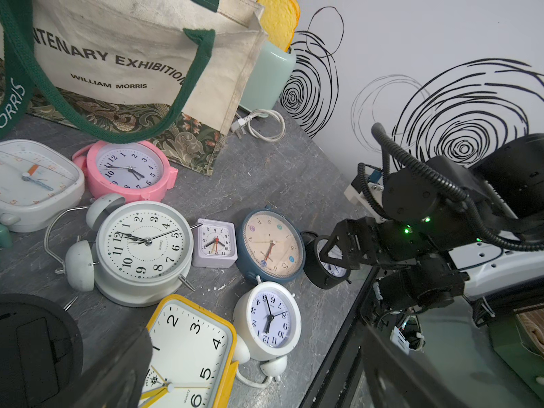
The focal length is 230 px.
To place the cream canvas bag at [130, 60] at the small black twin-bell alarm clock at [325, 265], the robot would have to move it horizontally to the right in the image.
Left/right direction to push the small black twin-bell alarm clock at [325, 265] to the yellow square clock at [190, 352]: left.
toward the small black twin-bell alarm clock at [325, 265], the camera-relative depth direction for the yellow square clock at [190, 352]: farther
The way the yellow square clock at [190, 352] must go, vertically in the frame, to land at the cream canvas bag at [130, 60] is up.
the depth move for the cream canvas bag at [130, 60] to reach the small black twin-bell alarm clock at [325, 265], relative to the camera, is farther
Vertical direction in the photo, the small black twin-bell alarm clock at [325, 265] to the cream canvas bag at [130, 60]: up.
